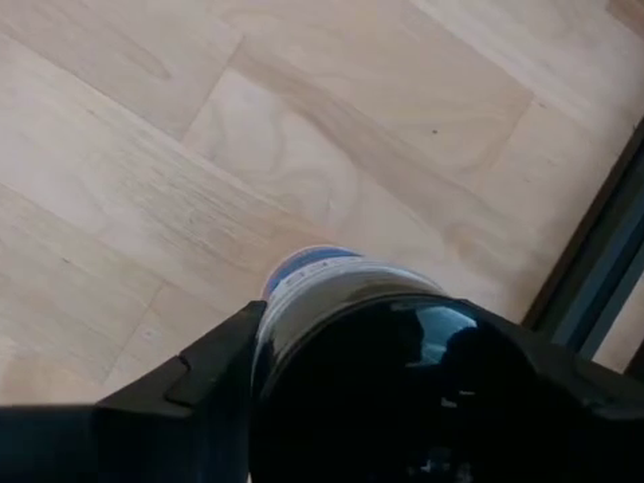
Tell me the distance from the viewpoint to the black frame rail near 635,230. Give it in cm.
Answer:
17.5
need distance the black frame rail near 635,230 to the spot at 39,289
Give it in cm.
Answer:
23.0
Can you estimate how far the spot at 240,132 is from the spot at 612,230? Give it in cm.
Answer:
15.2
